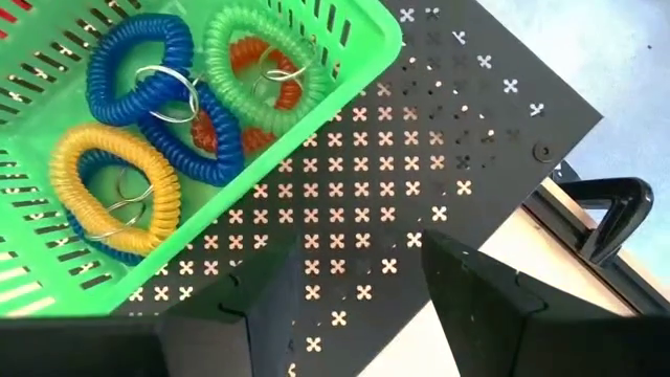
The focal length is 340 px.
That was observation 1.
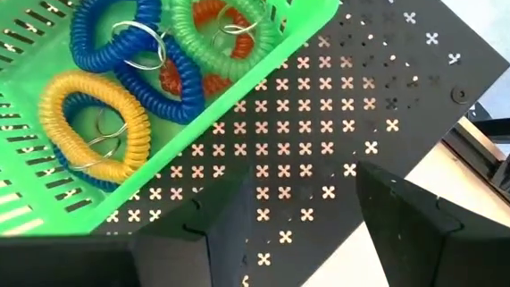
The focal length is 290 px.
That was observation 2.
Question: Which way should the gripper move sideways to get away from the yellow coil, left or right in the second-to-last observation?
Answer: Right

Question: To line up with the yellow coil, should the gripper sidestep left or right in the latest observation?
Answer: Left

